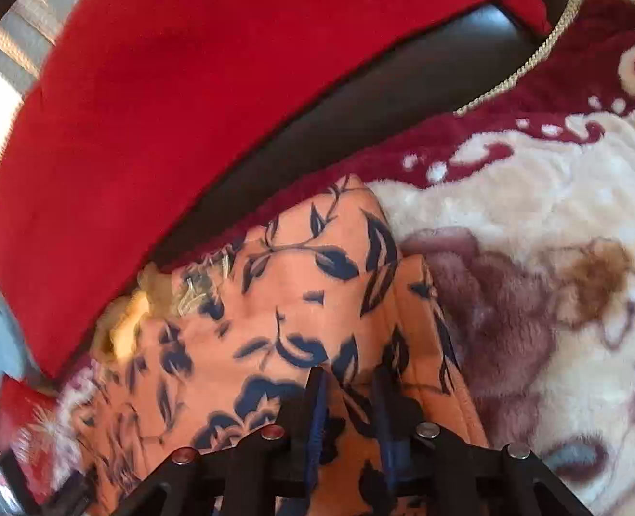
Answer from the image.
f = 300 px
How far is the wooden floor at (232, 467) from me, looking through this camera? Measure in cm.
I don't see any wooden floor in this image.
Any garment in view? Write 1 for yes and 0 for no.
1
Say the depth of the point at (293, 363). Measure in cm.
12.7 centimetres.
